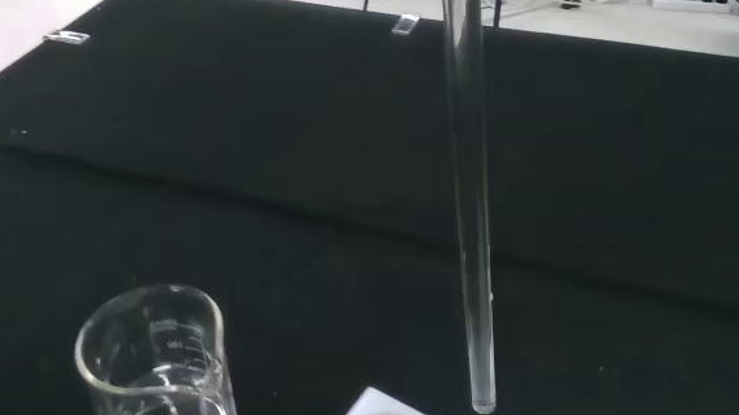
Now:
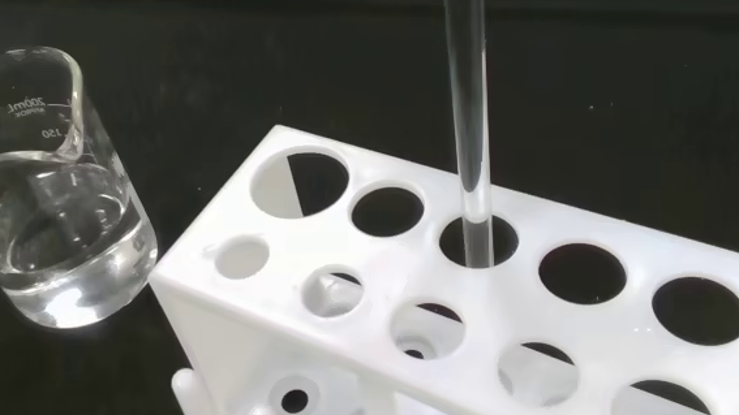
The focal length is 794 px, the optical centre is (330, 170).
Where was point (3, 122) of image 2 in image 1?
[143, 335]
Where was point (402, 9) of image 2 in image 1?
[446, 244]
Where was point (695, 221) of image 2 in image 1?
out of view
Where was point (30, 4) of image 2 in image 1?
[134, 187]
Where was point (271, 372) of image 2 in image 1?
out of view
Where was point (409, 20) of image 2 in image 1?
[453, 255]
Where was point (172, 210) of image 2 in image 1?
[252, 408]
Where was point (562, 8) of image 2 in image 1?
[578, 266]
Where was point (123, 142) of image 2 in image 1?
hidden
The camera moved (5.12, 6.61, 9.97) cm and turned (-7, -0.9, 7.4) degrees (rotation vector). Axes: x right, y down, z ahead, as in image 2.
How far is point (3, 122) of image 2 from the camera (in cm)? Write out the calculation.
Same point in image 1: (143, 335)
Lens distortion: small
With the camera's turn undone = (143, 335) rotated by (7, 0.9, -7.4) degrees = (176, 257)
Disparity in x = 176 - 3 = 173 px
Pixels from centre = 176 - 330 = -154 px
Depth = (focal length · move right - pixels from centre · move ahead) / disparity = (794 · 5.12 - (-154) · 9.97) / 173 = (4065.28 - (-1535.38)) / 173 = 5600.66 / 173 = 32.4 cm
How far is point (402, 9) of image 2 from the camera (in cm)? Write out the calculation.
Same point in image 1: (446, 244)
Lens distortion: small
With the camera's turn undone = (446, 244) rotated by (7, 0.9, -7.4) degrees = (461, 131)
Disparity in y = 131 - 9 = 122 px
Pixels from centre = 131 - 170 = -39 px
Depth = (focal length · move down - pixels from centre · move ahead) / disparity = (794 · 6.61 - (-39) · 9.97) / 122 = (5248.34 - (-388.83)) / 122 = 5637.17 / 122 = 46.2 cm
